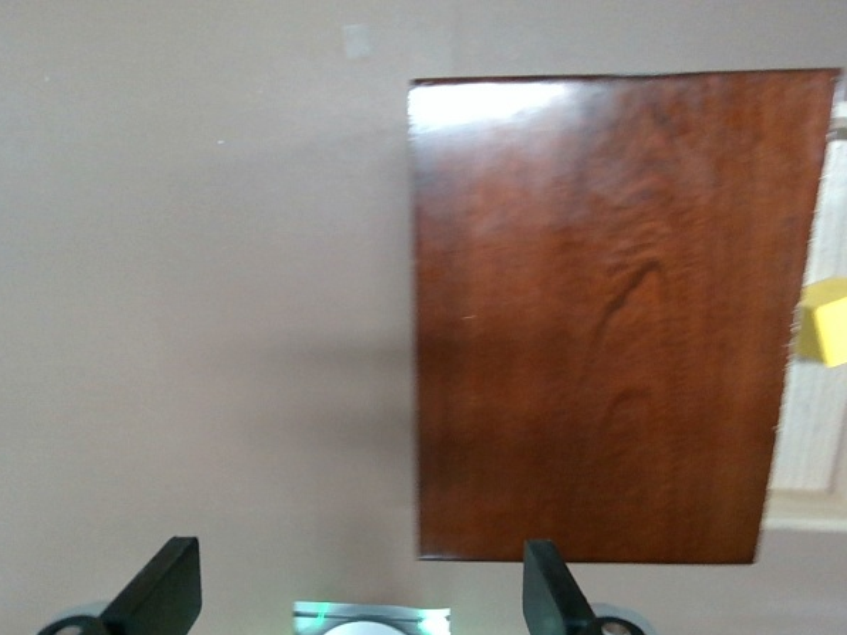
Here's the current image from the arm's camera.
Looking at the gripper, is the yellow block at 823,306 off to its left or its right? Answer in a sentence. To center on the yellow block at 823,306, the arm must translate right.
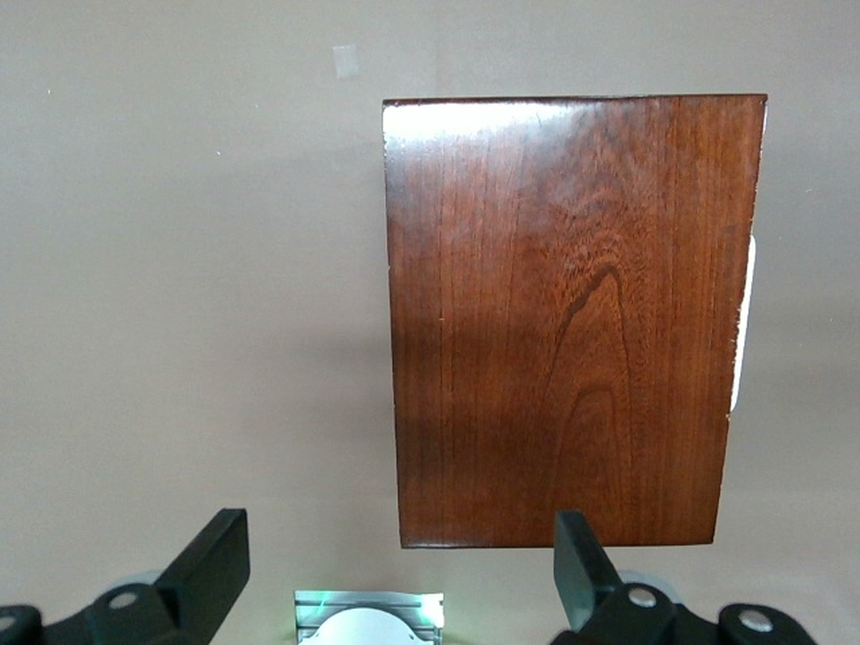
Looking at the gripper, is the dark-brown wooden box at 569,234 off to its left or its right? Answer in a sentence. To center on the dark-brown wooden box at 569,234, the arm must translate right.
